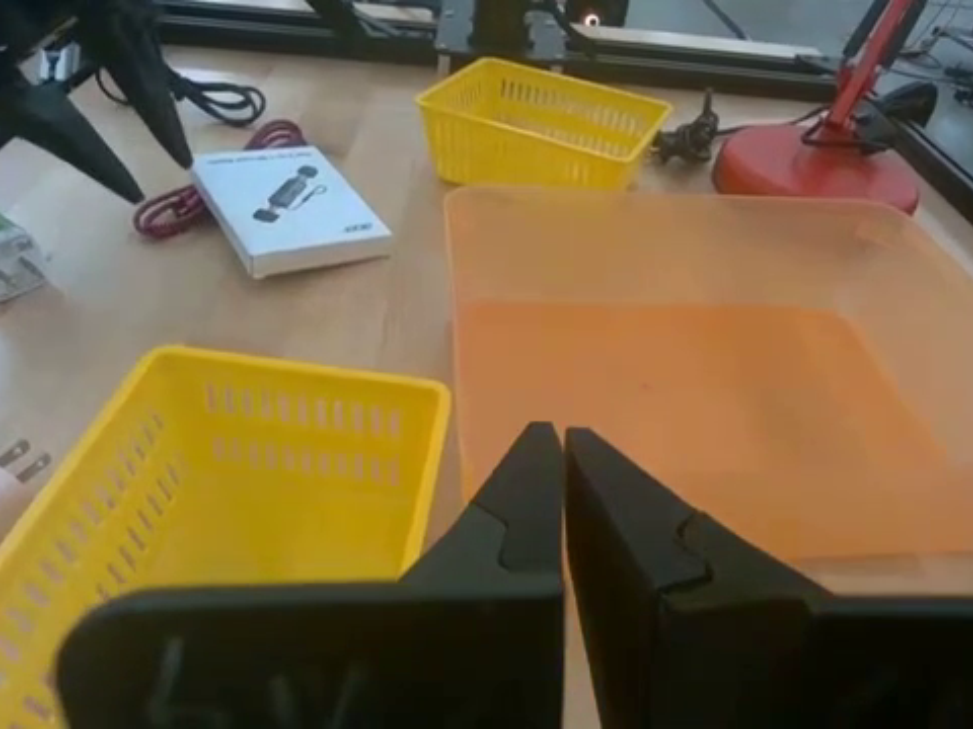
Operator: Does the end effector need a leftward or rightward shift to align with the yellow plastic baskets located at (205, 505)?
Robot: left
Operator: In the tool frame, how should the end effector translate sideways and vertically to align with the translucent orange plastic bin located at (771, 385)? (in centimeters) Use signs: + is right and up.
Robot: (12.8, -7.7)
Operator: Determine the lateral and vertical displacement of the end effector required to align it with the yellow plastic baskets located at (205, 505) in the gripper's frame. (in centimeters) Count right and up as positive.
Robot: (-12.8, -8.6)
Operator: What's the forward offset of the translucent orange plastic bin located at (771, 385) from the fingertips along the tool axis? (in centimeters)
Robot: 22.5
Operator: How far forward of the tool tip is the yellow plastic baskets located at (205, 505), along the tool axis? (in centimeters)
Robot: 12.4
